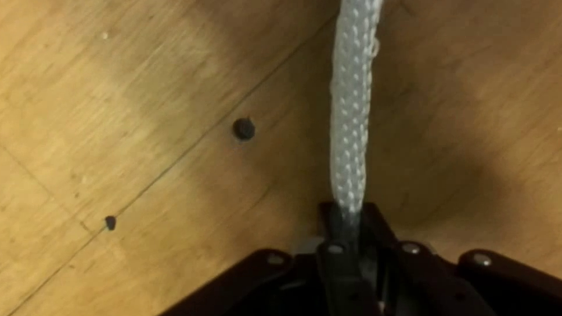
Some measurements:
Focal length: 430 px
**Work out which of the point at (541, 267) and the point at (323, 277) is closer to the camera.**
The point at (323, 277) is closest.

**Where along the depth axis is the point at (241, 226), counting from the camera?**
Maybe 7.0 in.

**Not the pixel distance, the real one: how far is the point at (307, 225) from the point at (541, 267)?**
Just about 3.8 in.

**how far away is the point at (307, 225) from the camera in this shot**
Its depth is about 7.0 in.

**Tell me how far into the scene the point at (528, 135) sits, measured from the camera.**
Around 6.5 in.

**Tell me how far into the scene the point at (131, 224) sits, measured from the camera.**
The camera is 7.1 in from the point at (131, 224).

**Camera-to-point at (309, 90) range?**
Around 6.6 in.

